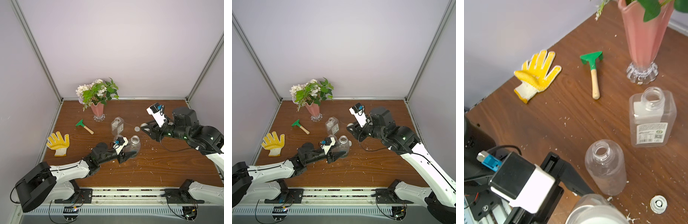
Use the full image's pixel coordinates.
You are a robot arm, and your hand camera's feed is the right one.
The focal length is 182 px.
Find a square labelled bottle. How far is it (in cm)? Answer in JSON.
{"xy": [651, 120], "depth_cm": 36.0}
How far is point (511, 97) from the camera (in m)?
0.605
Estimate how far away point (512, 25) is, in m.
0.611
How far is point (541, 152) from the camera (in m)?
0.498
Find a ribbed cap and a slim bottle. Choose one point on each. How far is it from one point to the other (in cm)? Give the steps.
Ribbed cap: pixel (659, 204), depth ~ 38.4 cm
Slim bottle: pixel (605, 170), depth ~ 31.1 cm
Difference in the image plane ~ 14.3 cm
Depth difference = 38.4 - 31.1 = 7.3 cm
Distance = sqrt(difference in the image plane**2 + depth difference**2) = sqrt(14.3**2 + 7.3**2) = 16.1 cm
